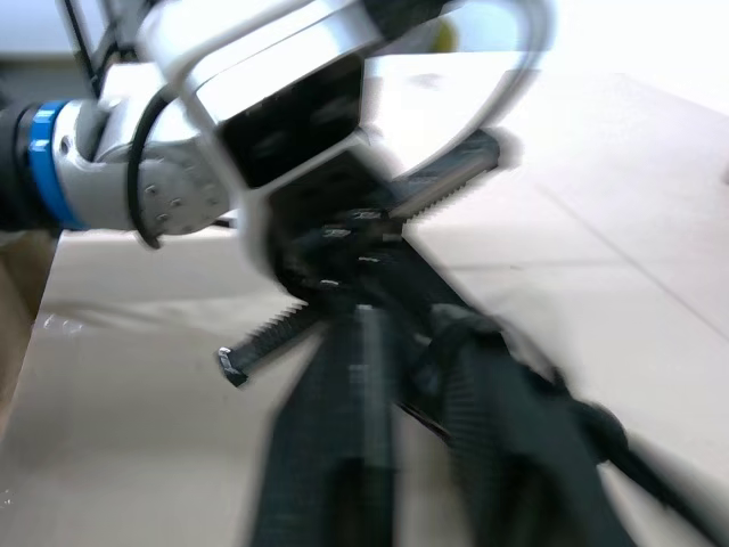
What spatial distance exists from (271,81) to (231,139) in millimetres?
18

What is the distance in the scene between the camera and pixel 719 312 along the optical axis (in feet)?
0.965

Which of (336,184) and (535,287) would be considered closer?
(336,184)

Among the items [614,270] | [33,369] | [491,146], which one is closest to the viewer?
[491,146]

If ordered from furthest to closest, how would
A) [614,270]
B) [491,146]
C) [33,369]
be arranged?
1. [614,270]
2. [33,369]
3. [491,146]

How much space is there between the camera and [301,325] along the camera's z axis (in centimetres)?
15.9

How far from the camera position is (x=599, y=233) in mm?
363

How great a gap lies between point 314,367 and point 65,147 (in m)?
0.179

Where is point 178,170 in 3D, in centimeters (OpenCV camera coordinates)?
(-8.0, -4.6, 20.0)

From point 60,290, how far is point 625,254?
0.403 meters

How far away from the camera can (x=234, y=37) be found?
10.5cm

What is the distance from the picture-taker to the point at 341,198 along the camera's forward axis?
0.467ft

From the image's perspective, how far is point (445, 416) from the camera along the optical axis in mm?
76

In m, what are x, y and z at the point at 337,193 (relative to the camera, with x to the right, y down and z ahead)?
(-0.006, -0.025, 0.141)

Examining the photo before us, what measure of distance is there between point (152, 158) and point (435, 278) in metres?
0.142

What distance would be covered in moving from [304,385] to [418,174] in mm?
96

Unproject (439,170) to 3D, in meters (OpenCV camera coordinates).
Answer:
(0.027, -0.034, 0.148)

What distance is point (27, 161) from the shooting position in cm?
19.1

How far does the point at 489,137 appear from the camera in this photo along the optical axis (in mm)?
153

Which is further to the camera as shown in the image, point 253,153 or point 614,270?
point 614,270

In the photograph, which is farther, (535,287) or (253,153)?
(535,287)

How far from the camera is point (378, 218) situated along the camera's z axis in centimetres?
14.1
